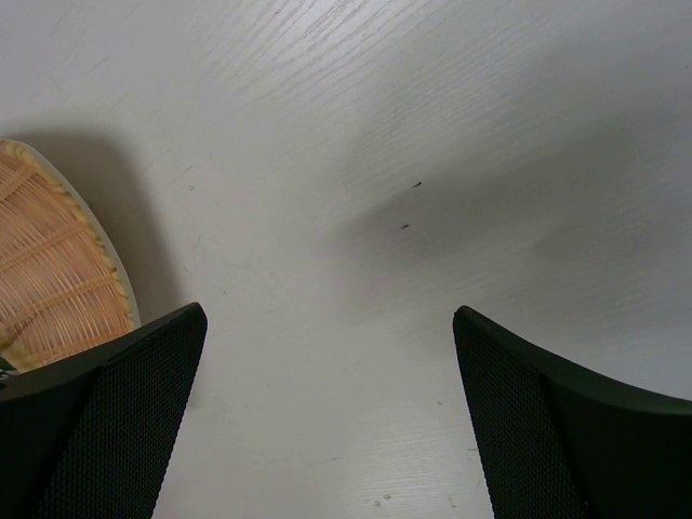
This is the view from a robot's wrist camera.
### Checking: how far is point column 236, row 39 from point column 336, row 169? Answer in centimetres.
Approx. 7.0 centimetres.

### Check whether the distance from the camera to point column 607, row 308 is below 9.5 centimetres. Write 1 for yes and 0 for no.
0

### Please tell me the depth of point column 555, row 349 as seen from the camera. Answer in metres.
Approx. 0.212 metres.

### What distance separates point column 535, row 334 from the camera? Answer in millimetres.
Approx. 211 millimetres.

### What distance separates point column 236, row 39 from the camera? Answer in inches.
Approx. 7.2 inches.

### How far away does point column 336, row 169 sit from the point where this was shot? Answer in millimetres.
Approx. 199 millimetres.

